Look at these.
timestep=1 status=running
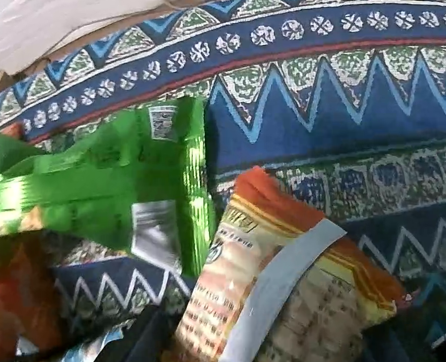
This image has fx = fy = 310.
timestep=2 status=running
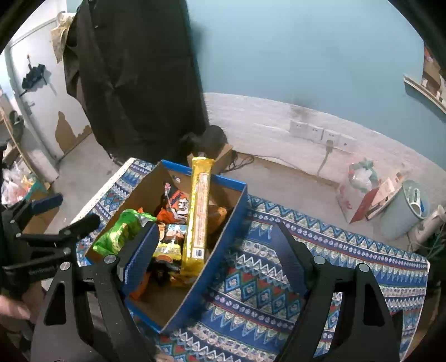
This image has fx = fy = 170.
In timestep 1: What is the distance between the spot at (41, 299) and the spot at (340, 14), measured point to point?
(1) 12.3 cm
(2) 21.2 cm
(2) 21.2 cm
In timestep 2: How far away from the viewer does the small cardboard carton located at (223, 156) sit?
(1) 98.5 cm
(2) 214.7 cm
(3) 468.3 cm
(1) 98.5 cm
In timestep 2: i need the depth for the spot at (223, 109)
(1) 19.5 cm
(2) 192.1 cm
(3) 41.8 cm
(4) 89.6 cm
(4) 89.6 cm
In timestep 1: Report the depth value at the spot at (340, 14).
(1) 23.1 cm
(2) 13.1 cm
(2) 13.1 cm
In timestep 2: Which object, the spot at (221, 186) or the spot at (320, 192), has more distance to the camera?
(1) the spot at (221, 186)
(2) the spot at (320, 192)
(2) the spot at (320, 192)
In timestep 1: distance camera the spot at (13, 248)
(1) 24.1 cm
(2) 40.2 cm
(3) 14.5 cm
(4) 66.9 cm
(3) 14.5 cm
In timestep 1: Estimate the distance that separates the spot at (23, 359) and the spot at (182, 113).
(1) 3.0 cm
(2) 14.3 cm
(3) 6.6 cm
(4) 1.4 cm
(2) 14.3 cm
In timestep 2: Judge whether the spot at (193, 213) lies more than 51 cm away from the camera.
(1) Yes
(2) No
(2) No
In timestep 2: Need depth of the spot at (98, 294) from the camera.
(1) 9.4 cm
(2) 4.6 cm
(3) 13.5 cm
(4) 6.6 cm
(2) 4.6 cm
